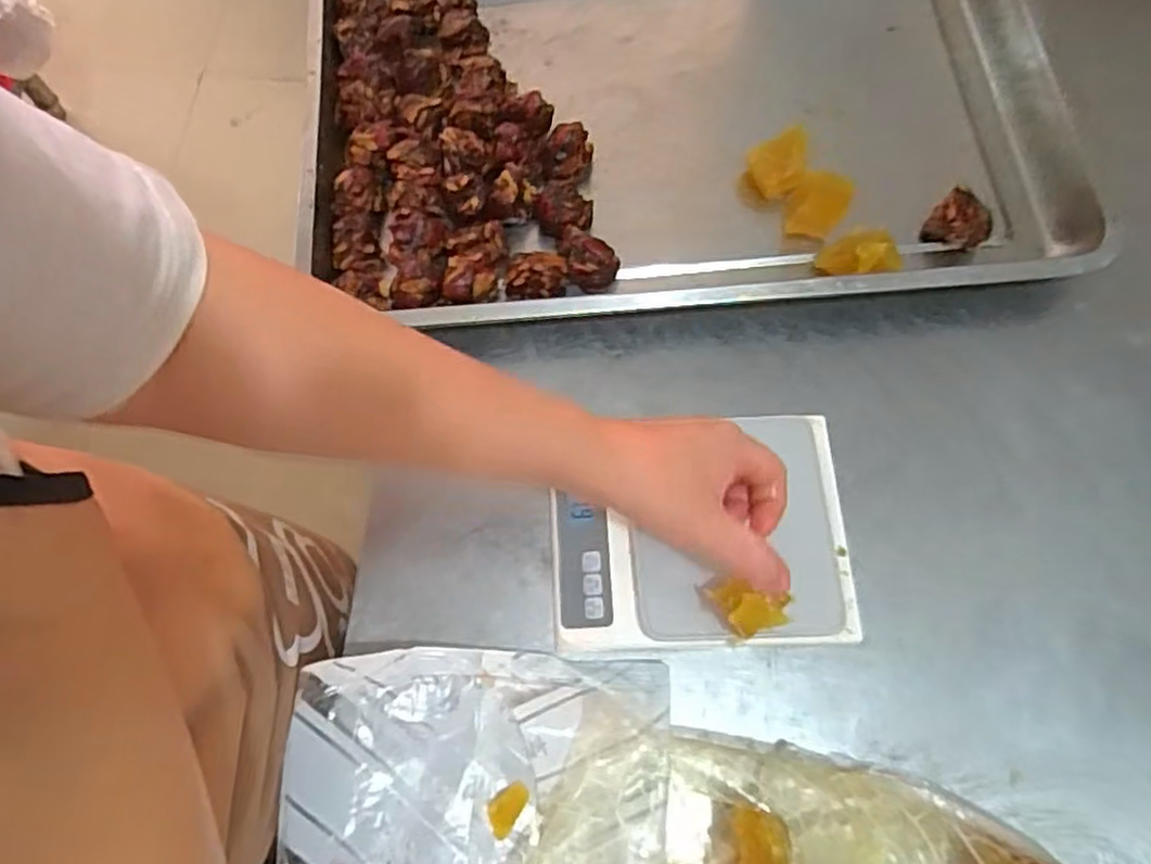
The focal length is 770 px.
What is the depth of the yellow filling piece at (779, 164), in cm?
60.7
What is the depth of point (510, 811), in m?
0.462
